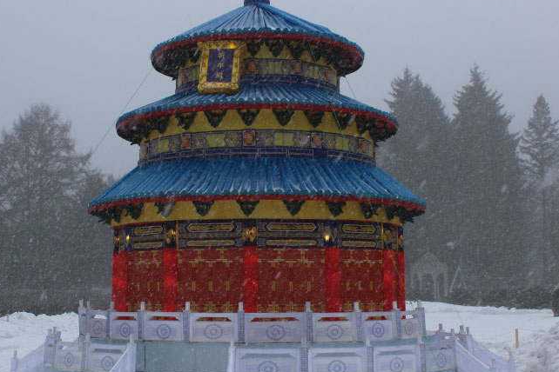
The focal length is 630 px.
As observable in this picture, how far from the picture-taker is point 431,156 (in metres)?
59.4

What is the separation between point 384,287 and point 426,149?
44641 mm

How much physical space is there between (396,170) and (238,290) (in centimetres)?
4498

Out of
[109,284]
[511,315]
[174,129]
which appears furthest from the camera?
[109,284]

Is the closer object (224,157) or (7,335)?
(224,157)

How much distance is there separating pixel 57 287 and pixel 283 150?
3602cm

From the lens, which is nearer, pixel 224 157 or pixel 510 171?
pixel 224 157

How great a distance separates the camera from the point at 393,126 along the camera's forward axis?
19.4 metres

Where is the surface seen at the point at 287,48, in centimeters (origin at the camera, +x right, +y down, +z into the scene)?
(23, -408, 1900)

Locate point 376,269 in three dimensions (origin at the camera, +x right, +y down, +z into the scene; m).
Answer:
(2.66, 2.31, 17.44)

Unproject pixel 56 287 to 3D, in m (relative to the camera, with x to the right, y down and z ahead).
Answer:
(-17.20, 7.79, 47.57)

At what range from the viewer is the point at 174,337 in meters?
14.3

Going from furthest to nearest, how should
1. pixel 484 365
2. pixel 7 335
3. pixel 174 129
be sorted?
pixel 7 335
pixel 174 129
pixel 484 365

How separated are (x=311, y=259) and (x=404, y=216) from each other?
156 inches

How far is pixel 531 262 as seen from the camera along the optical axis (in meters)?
66.4

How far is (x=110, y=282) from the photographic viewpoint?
5494cm

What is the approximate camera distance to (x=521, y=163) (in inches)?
2741

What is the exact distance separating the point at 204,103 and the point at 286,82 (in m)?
3.13

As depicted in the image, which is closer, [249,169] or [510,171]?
[249,169]

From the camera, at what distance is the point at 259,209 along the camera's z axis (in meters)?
16.3

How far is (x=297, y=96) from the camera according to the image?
17.2 m

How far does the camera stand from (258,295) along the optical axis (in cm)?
1610

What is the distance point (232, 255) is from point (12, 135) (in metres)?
39.1
